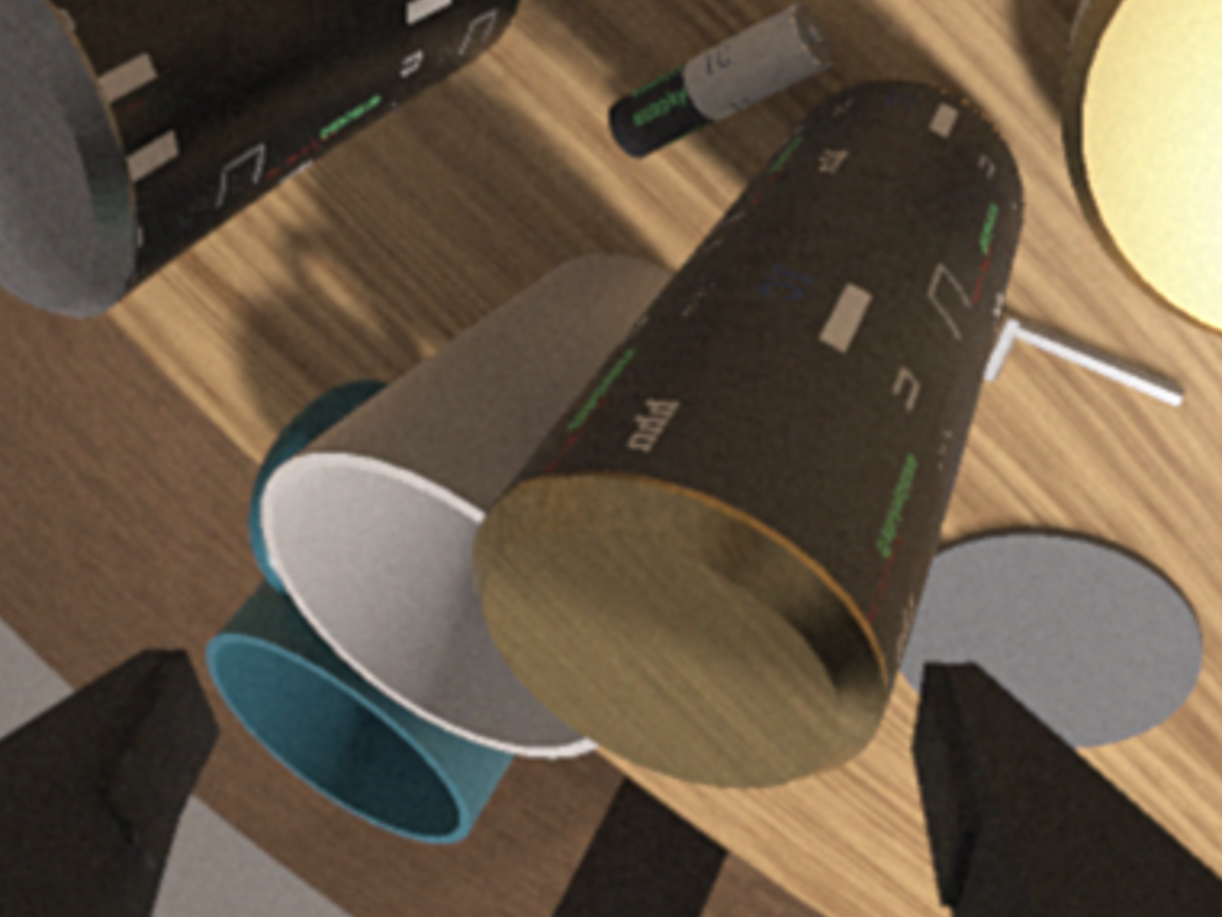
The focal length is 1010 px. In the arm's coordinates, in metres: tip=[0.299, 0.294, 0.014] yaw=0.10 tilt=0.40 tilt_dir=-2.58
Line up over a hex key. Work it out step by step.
Hex key: pixel (1075, 355)
Spot straight below the gripper: (570, 655)
Offset right in the image ≈ 0.053 m
Offset up in the image ≈ -0.028 m (as if seen from straight overhead; perspective puts the point's pixel above the landing spot)
Image right, in the arm's axes = (cos(yaw), sin(yaw)) = (cos(0.10), sin(0.10)) = (0.995, 0.100)
Image up, in the arm's axes = (-sin(yaw), cos(yaw)) = (-0.100, 0.995)
Move = offset right × image right + offset up × image up = 0.053 × (0.995, 0.100) + (-0.028) × (-0.100, 0.995) = (0.056, -0.023) m
Target = tip + move = (0.299, 0.294) + (0.056, -0.023) = (0.355, 0.271) m
Length of the move = √(0.056² + (-0.023)²) = 0.061 m
Lined up to begin with (within 0.02 m)? 0.061 ≥ 0.02, so no
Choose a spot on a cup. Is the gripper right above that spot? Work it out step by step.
Cup: pixel (458, 448)
Spot straight below the gripper: (570, 655)
Offset right in the image ≈ -0.048 m
Offset up in the image ≈ -0.018 m (as if seen from straight overhead; perspective puts the point's pixel above the landing spot)
Image right, in the arm's axes = (cos(yaw), sin(yaw)) = (cos(0.10), sin(0.10)) = (0.995, 0.100)
Image up, in the arm's axes = (-sin(yaw), cos(yaw)) = (-0.100, 0.995)
Move = offset right × image right + offset up × image up = -0.048 × (0.995, 0.100) + (-0.018) × (-0.100, 0.995) = (-0.046, -0.023) m
Target = tip + move = (0.299, 0.294) + (-0.046, -0.023) = (0.253, 0.271) m
Length of the move = √((-0.046)² + (-0.023)²) = 0.051 m
Lined up (within 0.02 m)? 0.051 ≥ 0.02, so no
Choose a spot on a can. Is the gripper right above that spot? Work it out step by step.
Can: pixel (766, 455)
Spot straight below the gripper: (570, 655)
Offset right in the image ≈ 0.020 m
Offset up in the image ≈ 0.026 m
Image right, in the arm's axes = (cos(yaw), sin(yaw)) = (cos(0.10), sin(0.10)) = (0.995, 0.100)
Image up, in the arm's axes = (-sin(yaw), cos(yaw)) = (-0.100, 0.995)
Move = offset right × image right + offset up × image up = 0.020 × (0.995, 0.100) + 0.026 × (-0.100, 0.995) = (0.017, 0.028) m
Target = tip + move = (0.299, 0.294) + (0.017, 0.028) = (0.316, 0.322) m
Length of the move = √(0.017² + 0.028²) = 0.033 m
Lined up (within 0.02 m)? 0.033 ≥ 0.02, so no
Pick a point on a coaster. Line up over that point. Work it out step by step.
Coaster: pixel (1062, 629)
Spot straight below the gripper: (570, 655)
Offset right in the image ≈ 0.070 m
Offset up in the image ≈ -0.118 m (as if seen from straight overhead; perspective puts the point's pixel above the landing spot)
Image right, in the arm's axes = (cos(yaw), sin(yaw)) = (cos(0.10), sin(0.10)) = (0.995, 0.100)
Image up, in the arm's axes = (-sin(yaw), cos(yaw)) = (-0.100, 0.995)
Move = offset right × image right + offset up × image up = 0.070 × (0.995, 0.100) + (-0.118) × (-0.100, 0.995) = (0.081, -0.110) m
Target = tip + move = (0.299, 0.294) + (0.081, -0.110) = (0.380, 0.184) m
Length of the move = √(0.081² + (-0.110)²) = 0.137 m
Lined up to begin with (within 0.02 m)? 0.137 ≥ 0.02, so no
